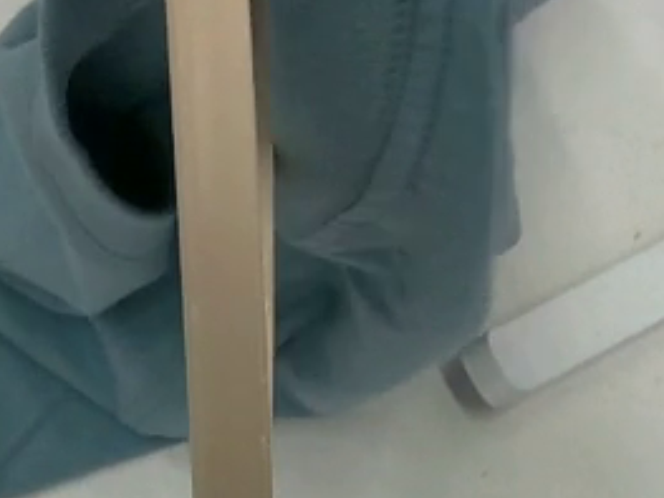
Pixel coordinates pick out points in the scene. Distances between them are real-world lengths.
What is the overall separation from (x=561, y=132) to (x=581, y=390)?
0.406ft

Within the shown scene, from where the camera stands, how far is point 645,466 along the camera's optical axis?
1.345ft

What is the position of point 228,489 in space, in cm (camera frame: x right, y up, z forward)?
(-0.9, -2.1, 8.4)

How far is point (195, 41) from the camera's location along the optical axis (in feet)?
0.273

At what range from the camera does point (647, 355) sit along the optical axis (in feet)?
1.414

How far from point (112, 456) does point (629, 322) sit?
8.62 inches

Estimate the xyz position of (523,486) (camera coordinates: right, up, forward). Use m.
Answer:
(0.078, -0.097, 0.402)

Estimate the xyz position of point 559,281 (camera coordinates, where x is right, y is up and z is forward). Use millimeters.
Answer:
(98, -15, 443)

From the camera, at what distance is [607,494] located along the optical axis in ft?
1.323

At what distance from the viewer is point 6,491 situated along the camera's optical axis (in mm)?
383

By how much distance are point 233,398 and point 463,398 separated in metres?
0.344

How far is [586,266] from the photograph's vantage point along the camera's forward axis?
447mm

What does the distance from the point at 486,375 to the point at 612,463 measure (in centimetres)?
6.6

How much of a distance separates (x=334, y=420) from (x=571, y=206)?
0.147m

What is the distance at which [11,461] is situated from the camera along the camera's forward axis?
38.6 centimetres

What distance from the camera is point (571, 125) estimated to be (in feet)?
1.570

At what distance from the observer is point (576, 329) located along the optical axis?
16.28 inches
